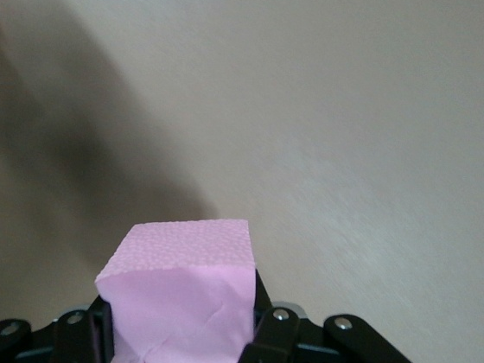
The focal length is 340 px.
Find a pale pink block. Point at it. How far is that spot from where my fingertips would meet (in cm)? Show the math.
Where the fingertips would meet: at (187, 283), depth ~ 16.4 cm
Pale pink block: at (177, 281), depth ~ 11.9 cm
Ahead = object depth - fingertip depth = 11.9 - 16.4 = -4.5 cm
Right of the fingertips ~ -0.1 cm
Down from the fingertips ~ -1.7 cm
Distance = sqrt(ahead**2 + right**2 + down**2) = sqrt((-4.5)**2 + (-0.1)**2 + (-1.7)**2) = 4.8 cm
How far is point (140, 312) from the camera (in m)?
0.121
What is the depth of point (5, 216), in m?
0.232
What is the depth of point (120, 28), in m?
0.232
